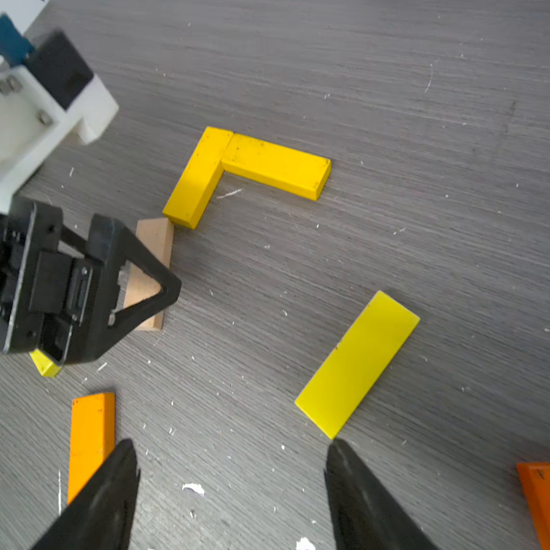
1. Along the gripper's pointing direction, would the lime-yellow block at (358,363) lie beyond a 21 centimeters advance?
No.
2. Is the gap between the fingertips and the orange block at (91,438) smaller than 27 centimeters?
Yes.
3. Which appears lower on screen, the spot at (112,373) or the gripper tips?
The gripper tips are lower in the picture.
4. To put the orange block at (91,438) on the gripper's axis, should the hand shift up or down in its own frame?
To aim directly at the orange block at (91,438), the end effector must shift, in its own frame, down.
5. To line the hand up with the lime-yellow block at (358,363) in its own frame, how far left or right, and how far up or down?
You'd move 7 centimeters to the right and 5 centimeters down.
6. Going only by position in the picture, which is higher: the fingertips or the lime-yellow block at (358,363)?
The lime-yellow block at (358,363) is higher in the picture.
